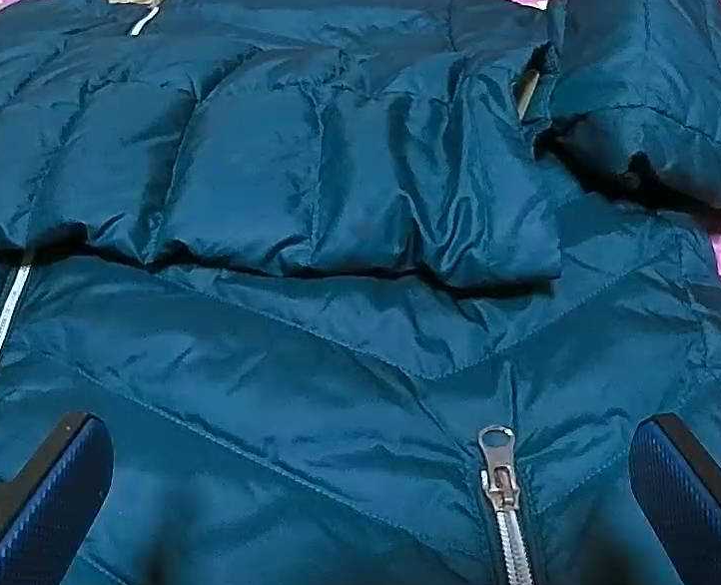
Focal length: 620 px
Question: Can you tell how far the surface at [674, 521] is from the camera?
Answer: about 9.1 centimetres

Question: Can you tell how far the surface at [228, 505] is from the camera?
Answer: about 15.8 centimetres

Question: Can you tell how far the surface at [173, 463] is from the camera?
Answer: about 16.5 centimetres

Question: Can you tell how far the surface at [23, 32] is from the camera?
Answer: about 34.3 centimetres

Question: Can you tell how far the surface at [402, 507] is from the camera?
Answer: about 16.0 centimetres

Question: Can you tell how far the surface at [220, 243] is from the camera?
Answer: about 20.4 centimetres

